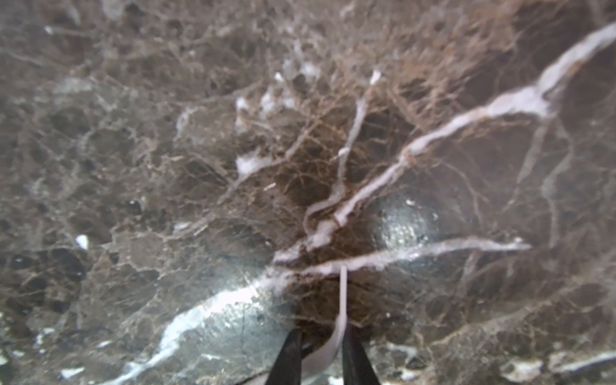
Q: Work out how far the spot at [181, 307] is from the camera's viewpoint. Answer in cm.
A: around 9.7 cm
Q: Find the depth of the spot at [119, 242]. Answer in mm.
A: around 92 mm
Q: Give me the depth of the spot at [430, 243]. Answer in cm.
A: around 8.5 cm
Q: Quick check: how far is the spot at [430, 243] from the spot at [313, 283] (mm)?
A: around 44 mm
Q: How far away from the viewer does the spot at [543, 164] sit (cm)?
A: around 7.7 cm
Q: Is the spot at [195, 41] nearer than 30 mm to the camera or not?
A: nope
